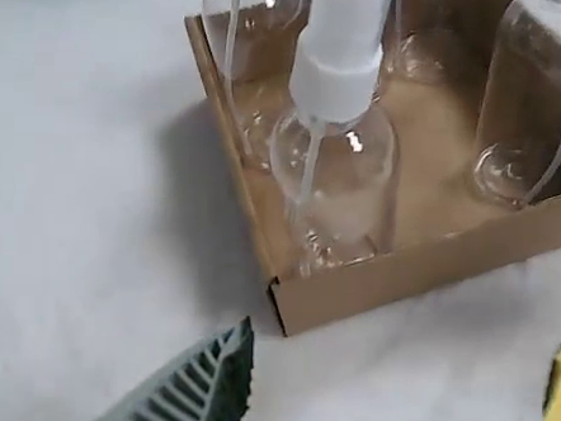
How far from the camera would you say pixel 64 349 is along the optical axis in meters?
0.27

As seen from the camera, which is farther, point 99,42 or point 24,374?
point 99,42

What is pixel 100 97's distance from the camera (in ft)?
1.17

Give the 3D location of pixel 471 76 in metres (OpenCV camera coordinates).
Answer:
(0.114, -0.080, 0.339)

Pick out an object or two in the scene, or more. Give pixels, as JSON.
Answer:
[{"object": "box", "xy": [449, 251]}]

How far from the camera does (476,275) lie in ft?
0.86

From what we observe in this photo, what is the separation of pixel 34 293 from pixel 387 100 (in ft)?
0.72

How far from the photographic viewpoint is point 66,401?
0.829 feet

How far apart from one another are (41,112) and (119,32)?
0.249ft

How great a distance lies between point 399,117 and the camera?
1.089 ft

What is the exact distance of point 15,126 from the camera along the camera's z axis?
1.142 feet

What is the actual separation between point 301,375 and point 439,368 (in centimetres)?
5.9

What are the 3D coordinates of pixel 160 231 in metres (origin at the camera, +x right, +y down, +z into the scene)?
(-0.061, 0.011, 0.295)

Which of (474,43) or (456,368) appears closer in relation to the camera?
(456,368)

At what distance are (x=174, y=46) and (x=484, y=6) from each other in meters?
0.19

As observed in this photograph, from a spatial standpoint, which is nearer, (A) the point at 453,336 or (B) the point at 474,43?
(A) the point at 453,336

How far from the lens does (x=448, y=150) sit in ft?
1.03

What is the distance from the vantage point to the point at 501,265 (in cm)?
26.0
